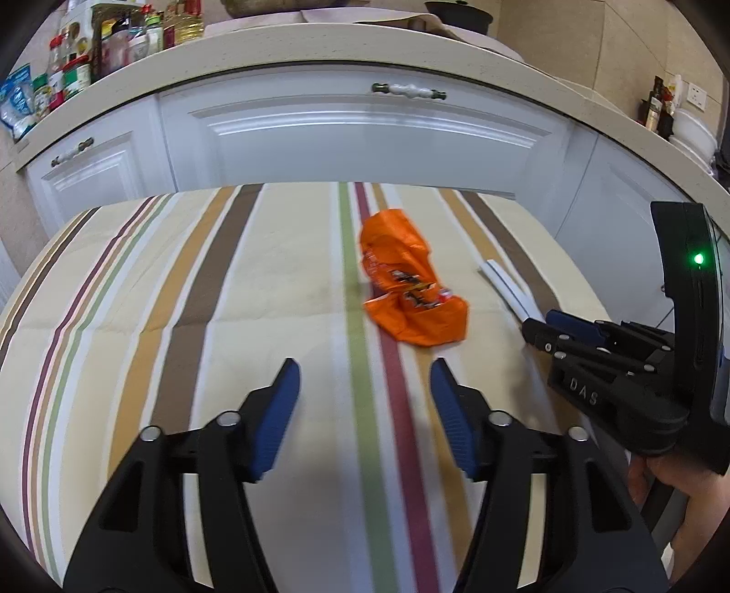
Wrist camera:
The camera is separated from point <231, 262> by 9in.
In the real scene, point <576, 285> and point <146, 182> are separated by 25in, point to point.
In the real scene, point <245, 459> and point <315, 150> are separated by 17in, point to point.
The actual distance between point <367, 495> and point <521, 439> is close to 3in.
Relative to the camera, point <367, 495> sits at a depth of 4in.
